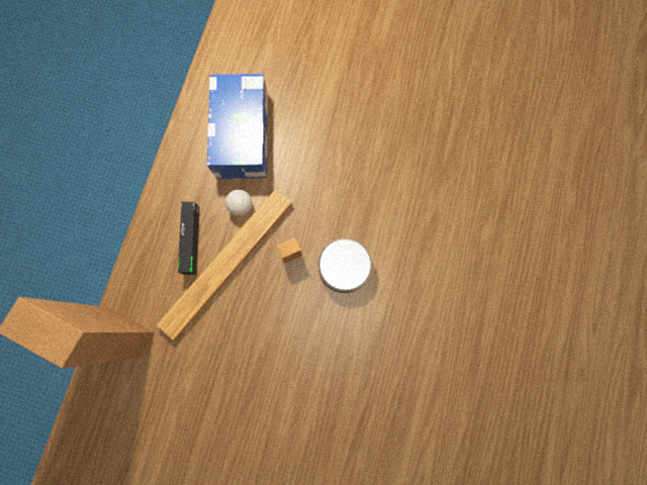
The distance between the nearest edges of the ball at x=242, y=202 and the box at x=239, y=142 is 0.028 metres.
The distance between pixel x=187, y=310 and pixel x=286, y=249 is 0.185 metres.
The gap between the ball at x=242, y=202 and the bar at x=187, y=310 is 0.009 metres.
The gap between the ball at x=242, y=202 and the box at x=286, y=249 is 0.079 metres.
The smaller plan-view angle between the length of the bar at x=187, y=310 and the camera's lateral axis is 51 deg.
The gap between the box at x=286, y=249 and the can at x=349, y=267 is 0.029 metres.
